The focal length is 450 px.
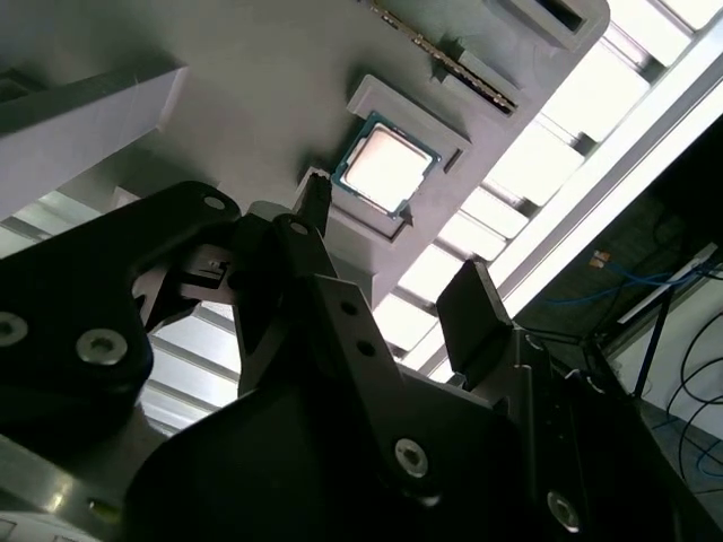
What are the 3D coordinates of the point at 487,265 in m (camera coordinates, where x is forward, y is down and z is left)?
(0.255, -0.001, -0.072)

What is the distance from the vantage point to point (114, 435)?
0.063 metres

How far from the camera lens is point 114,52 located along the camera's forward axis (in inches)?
7.62

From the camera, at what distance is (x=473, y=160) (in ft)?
0.699

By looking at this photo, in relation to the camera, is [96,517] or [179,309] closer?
[96,517]

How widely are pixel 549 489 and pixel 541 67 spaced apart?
6.99 inches

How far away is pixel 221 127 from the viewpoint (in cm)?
20.9

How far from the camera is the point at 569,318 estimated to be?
132.8cm

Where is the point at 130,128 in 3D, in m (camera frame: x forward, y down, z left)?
(0.176, -0.055, 0.091)

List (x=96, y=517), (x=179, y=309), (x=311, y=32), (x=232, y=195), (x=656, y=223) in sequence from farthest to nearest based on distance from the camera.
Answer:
(x=656, y=223)
(x=232, y=195)
(x=311, y=32)
(x=179, y=309)
(x=96, y=517)

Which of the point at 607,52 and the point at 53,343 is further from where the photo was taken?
the point at 607,52

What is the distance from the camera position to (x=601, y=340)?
121.9 cm

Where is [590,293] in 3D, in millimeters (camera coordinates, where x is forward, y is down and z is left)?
(1278, 74, -660)

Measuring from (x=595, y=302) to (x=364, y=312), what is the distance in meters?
1.383

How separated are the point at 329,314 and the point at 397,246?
15.7cm

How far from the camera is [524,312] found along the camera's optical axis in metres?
1.323

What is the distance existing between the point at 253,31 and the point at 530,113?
127mm

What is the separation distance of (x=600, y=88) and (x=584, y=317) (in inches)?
50.02

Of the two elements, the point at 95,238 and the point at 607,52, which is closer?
the point at 95,238

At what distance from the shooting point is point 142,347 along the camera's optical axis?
0.223 ft

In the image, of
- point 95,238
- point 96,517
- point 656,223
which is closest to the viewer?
point 96,517

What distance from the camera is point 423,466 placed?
65 mm

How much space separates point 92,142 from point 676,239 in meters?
1.379
